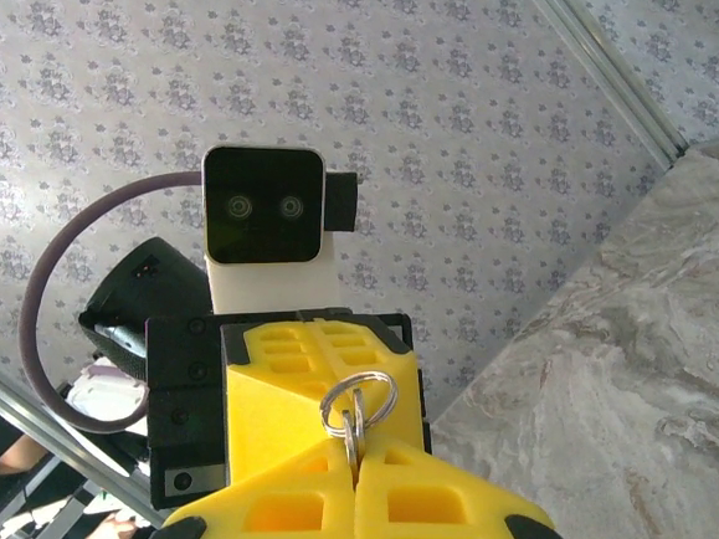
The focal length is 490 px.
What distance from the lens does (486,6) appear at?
76.5 centimetres

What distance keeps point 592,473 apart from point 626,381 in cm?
11.4

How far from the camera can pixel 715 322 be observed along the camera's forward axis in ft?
1.65

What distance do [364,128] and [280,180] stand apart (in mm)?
624

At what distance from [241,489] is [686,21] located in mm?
814

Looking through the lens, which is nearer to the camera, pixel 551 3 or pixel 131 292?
pixel 131 292

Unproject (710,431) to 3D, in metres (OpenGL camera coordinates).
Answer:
(0.309, -0.142, -0.425)

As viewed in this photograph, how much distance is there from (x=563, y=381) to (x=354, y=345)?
0.56m

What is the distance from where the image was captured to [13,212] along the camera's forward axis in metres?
0.68

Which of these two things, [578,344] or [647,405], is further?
[578,344]

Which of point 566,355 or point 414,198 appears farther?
point 414,198

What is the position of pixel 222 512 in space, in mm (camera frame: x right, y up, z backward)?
(-19, -33, -65)

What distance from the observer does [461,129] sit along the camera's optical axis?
78.0cm

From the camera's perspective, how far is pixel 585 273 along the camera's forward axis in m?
0.74

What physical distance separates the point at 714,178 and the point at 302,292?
2.427 feet

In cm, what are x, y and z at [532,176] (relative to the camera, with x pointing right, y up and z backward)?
(28.6, 15.3, -81.0)

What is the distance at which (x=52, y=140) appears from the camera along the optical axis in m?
0.68

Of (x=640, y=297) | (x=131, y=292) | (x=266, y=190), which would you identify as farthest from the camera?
(x=640, y=297)

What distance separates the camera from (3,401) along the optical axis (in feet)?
2.20

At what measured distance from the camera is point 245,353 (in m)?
0.12

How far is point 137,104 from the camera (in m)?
0.69

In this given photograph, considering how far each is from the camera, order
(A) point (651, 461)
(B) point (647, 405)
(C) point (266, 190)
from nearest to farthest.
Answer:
(C) point (266, 190), (A) point (651, 461), (B) point (647, 405)

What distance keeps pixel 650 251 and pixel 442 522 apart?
71.2cm
